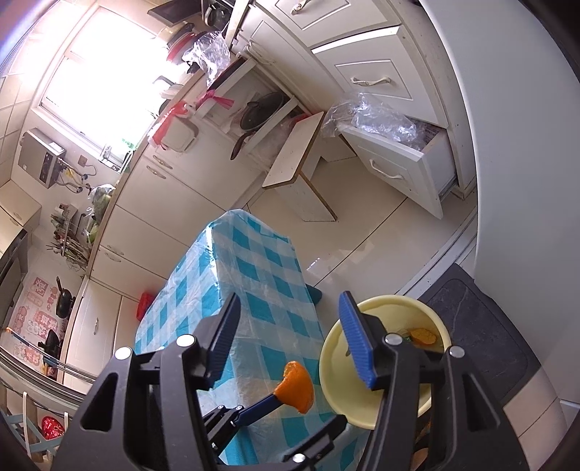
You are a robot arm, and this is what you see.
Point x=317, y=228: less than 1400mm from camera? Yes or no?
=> yes
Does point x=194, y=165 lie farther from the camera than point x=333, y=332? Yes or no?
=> yes
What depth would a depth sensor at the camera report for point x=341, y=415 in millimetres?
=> roughly 124mm
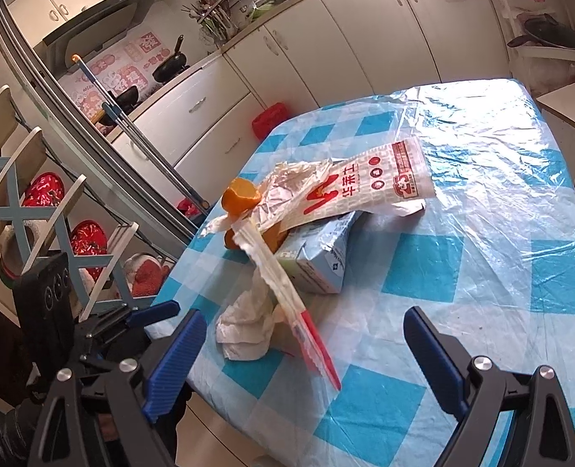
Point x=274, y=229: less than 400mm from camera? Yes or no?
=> yes
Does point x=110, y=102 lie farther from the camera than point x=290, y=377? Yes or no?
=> yes
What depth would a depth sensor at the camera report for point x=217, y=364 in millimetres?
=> roughly 217mm
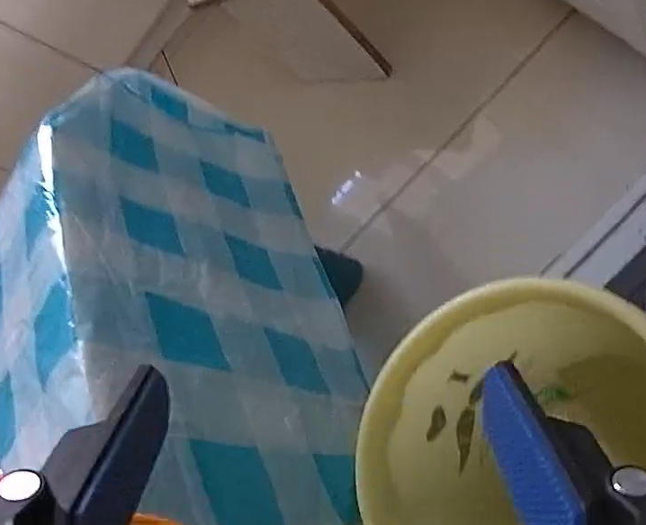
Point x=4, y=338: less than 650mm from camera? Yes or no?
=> yes
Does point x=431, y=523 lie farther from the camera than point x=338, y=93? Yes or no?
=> no
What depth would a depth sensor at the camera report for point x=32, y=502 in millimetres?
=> roughly 72mm
